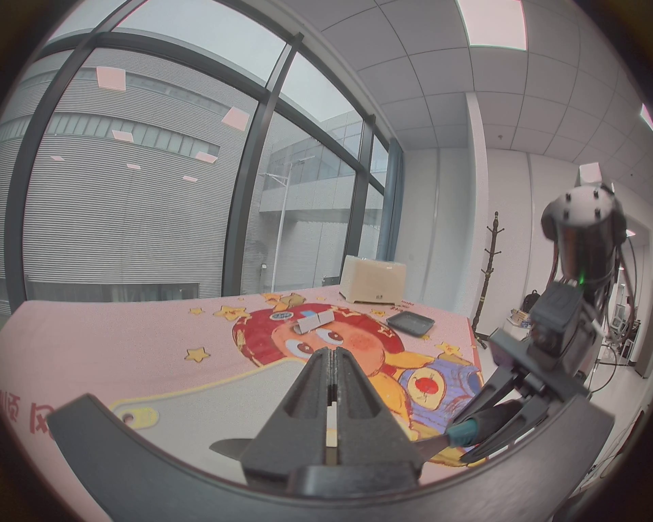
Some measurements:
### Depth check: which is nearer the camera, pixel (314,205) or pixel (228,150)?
Pixel (228,150).

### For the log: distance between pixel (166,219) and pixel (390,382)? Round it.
124 centimeters.

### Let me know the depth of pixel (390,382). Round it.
22 centimeters.

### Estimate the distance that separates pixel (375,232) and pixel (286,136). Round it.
202 centimeters.

